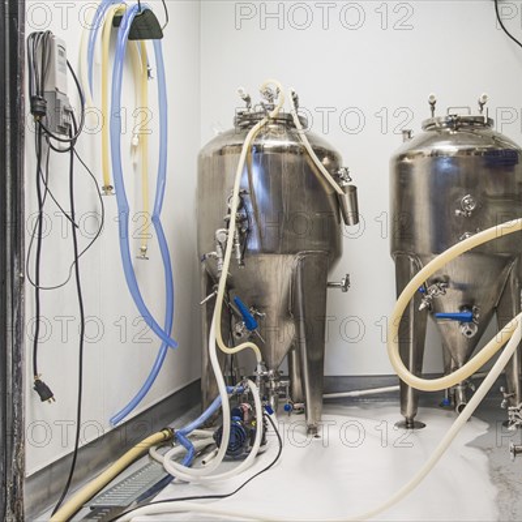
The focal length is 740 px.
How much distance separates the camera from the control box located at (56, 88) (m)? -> I'd estimate 2.362 m.
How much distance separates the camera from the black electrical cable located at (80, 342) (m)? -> 2.606 m, roughly.
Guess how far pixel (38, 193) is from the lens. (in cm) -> I'd say 238.6 cm.
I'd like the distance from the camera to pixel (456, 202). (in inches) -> 129.1 in from the camera.
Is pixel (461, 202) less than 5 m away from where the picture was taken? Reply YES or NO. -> YES.
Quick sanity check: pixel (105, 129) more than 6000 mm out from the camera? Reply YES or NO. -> NO.
